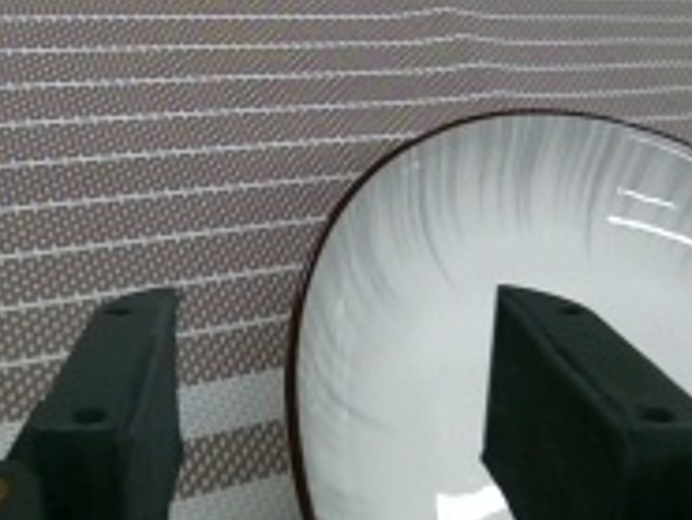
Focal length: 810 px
**Question:** What depth would a depth sensor at the camera report for pixel (525, 260)? Give it in mm. Digits only.
**Answer:** 213

**Question:** Which is further off, pixel (192, 394) or pixel (267, 5)?
**Answer:** pixel (267, 5)

**Question:** Give the depth of pixel (259, 76) relative to the camera. Give it in mm. Digits only.
**Answer:** 240

